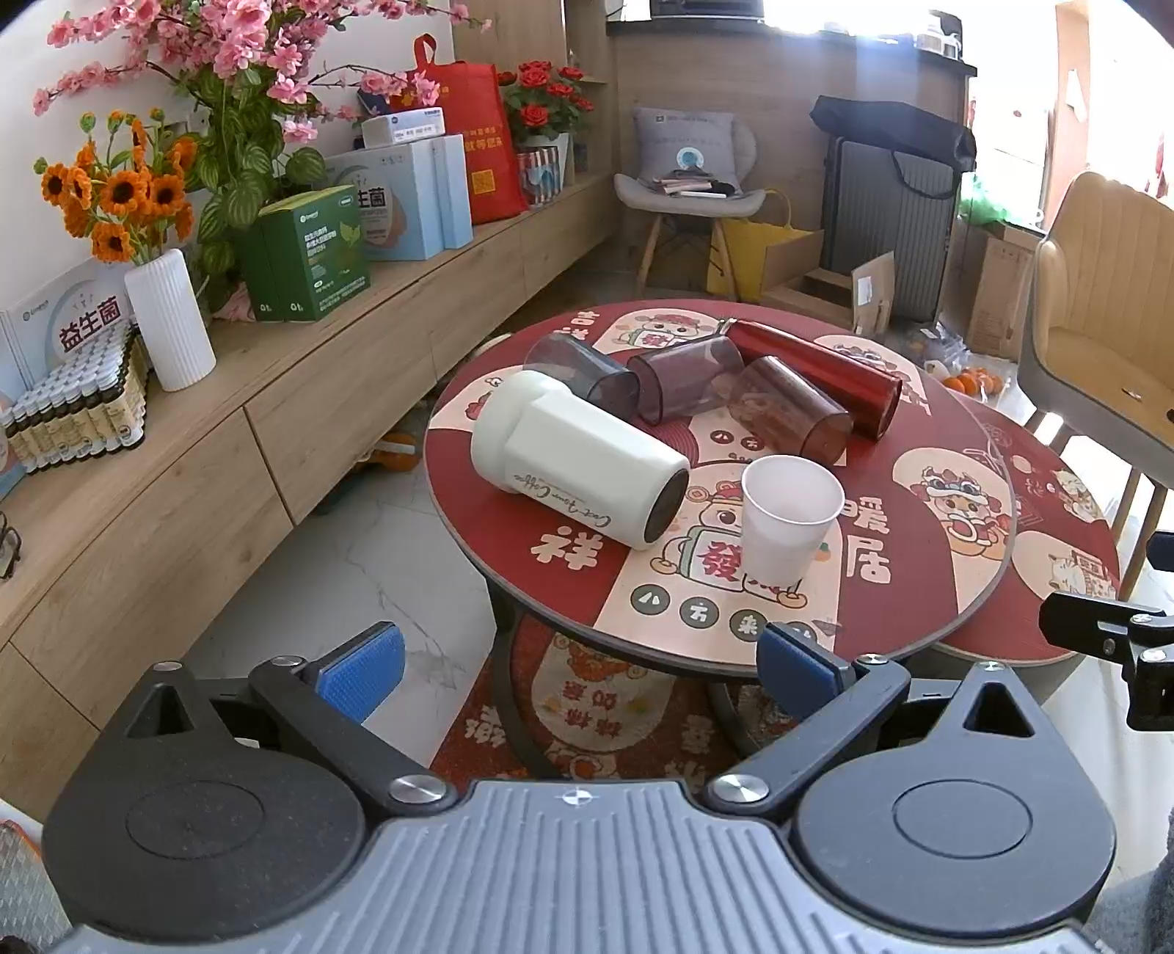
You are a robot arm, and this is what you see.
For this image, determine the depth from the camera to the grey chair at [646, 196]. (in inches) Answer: Roughly 56.6 inches from the viewpoint.
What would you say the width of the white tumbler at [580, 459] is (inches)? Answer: I'd put it at 2.9 inches.
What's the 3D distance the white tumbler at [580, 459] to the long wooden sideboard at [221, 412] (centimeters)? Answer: About 52.3 centimeters, straight-line.
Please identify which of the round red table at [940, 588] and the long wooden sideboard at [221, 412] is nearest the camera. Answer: The round red table sits closer.
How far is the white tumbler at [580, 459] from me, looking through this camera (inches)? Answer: Around 13.5 inches.
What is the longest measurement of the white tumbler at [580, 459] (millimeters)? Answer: around 148 millimeters
